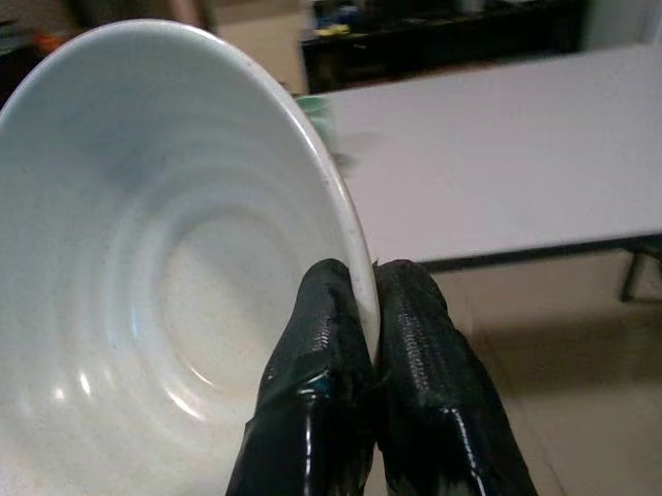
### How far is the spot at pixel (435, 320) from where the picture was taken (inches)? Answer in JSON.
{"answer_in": 2.7}

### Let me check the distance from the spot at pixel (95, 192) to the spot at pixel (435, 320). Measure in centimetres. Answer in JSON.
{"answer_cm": 12.8}

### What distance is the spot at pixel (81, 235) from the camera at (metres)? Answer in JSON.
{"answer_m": 0.149}

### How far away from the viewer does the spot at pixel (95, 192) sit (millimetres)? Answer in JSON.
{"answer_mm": 145}

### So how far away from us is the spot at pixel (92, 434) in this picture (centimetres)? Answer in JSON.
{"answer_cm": 14.4}

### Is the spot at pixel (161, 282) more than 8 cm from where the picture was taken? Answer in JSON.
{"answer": true}

